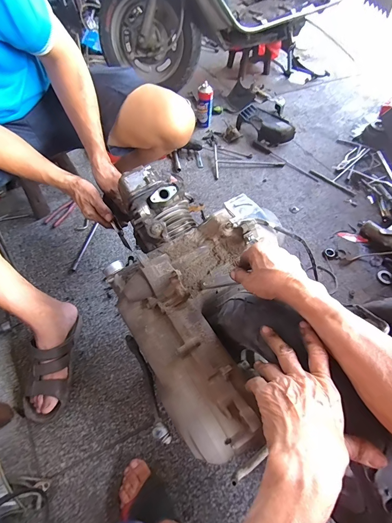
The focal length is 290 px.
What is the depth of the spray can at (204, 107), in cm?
125.0
